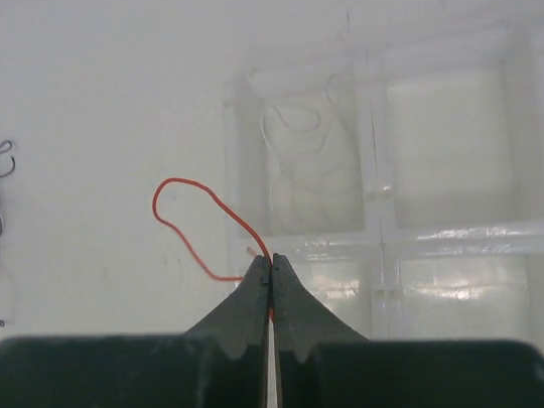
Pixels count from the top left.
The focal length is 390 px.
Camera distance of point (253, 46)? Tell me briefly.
Close to 427 millimetres.
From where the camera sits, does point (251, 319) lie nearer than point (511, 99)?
yes
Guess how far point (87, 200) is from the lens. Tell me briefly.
The camera is 459 millimetres from point (87, 200).
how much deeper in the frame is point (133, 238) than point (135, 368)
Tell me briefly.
Roughly 401 millimetres.
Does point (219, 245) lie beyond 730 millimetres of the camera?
no
